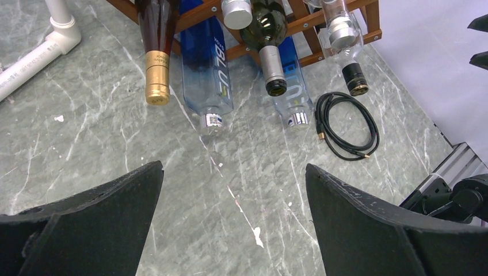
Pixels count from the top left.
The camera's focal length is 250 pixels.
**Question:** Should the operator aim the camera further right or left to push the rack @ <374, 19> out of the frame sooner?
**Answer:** left

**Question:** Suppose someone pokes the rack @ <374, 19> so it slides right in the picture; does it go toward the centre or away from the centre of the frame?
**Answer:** away from the centre

